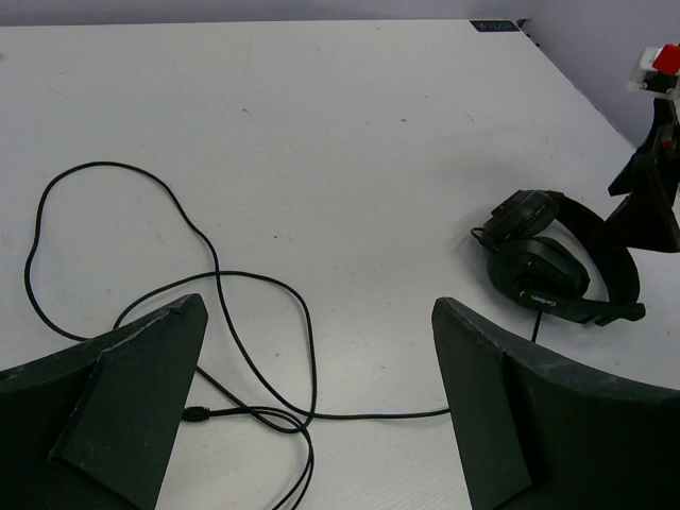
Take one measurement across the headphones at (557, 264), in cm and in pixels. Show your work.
Actual size ~ 16.6 cm
Opposite edges: (506, 201), (606, 323)
Size in the image = sqrt((606 - 506)**2 + (323 - 201)**2) = 158 px
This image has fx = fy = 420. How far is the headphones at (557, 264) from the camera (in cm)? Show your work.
Depth = focal length * actual size / size in the image = 420 * 16.6 / 158 = 44.1 cm
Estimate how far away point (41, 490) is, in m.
0.072
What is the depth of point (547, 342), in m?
0.432
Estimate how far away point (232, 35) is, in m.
0.551
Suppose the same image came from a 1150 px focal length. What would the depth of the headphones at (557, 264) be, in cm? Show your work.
Depth = focal length * actual size / size in the image = 1150 * 16.6 / 158 = 120.8 cm
